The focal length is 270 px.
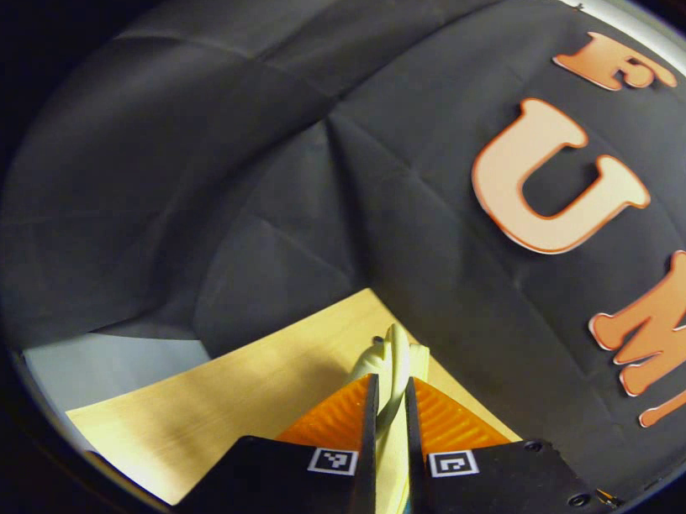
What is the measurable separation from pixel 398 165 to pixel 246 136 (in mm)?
337

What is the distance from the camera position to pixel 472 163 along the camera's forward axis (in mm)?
425

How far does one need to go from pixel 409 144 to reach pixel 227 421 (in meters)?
0.616

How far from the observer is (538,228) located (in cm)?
38.2

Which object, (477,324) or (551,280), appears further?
(477,324)

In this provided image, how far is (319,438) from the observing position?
77 millimetres

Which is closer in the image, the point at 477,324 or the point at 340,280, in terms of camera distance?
the point at 477,324

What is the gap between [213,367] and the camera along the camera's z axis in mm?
318

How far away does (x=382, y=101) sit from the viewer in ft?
1.569

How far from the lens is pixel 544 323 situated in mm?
421

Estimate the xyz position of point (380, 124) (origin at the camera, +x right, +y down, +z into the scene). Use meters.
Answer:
(0.067, -0.320, 0.500)

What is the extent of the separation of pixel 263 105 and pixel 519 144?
503 millimetres

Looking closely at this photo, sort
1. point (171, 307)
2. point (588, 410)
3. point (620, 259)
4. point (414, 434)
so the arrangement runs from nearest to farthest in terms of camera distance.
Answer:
1. point (414, 434)
2. point (620, 259)
3. point (588, 410)
4. point (171, 307)

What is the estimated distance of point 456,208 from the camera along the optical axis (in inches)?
18.55

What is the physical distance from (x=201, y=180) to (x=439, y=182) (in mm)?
519

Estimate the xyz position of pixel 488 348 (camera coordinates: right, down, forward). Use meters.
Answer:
(0.327, 0.245, 0.513)

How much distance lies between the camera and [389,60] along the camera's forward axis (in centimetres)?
43.4
